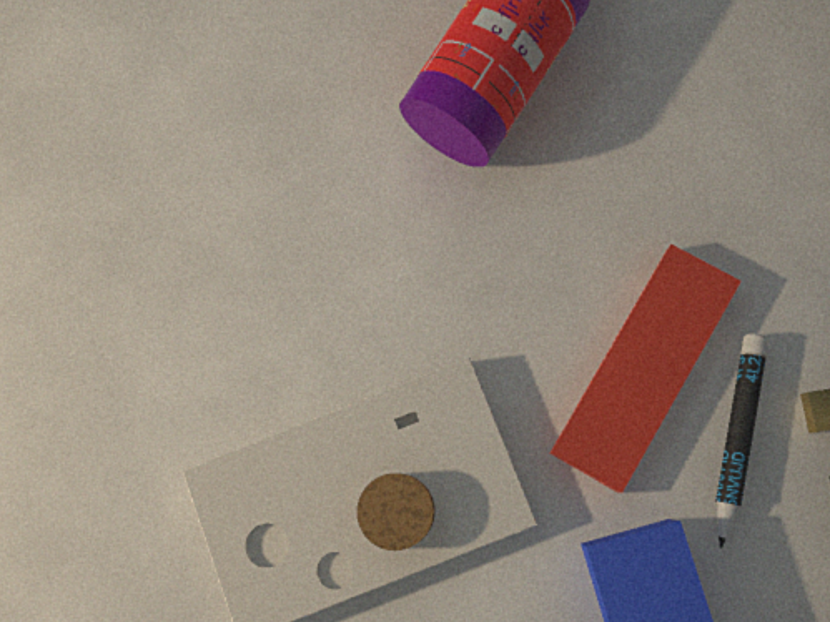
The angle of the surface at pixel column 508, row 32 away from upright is 75°.
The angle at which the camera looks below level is 76°.
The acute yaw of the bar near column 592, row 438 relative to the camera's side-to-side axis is 59°.
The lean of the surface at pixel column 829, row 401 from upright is 90°.
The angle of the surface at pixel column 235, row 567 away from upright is 90°.
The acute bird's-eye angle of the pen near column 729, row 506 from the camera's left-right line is 77°.
